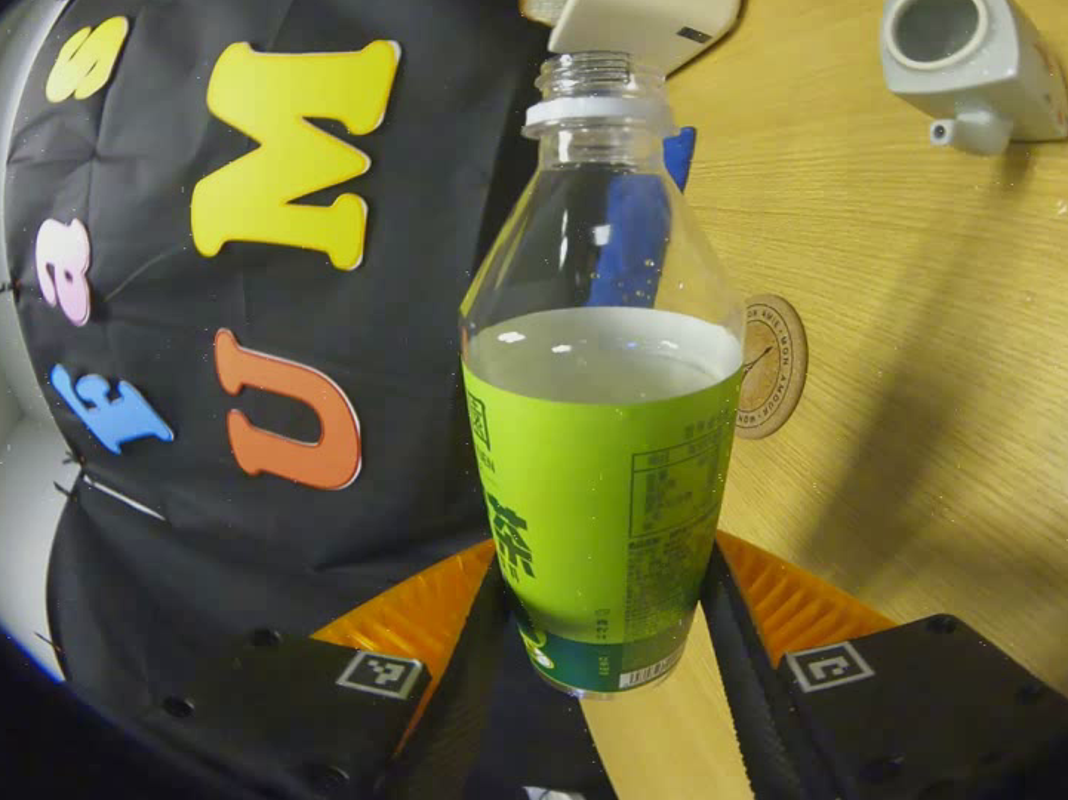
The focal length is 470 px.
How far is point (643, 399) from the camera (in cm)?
7.9
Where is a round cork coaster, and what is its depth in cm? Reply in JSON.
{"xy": [772, 325], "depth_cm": 26.9}
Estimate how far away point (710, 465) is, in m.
0.09
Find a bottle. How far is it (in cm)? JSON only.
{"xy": [602, 310], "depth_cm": 8.1}
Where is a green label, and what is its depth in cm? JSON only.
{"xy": [602, 473], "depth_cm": 8.2}
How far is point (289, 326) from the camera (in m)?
0.56
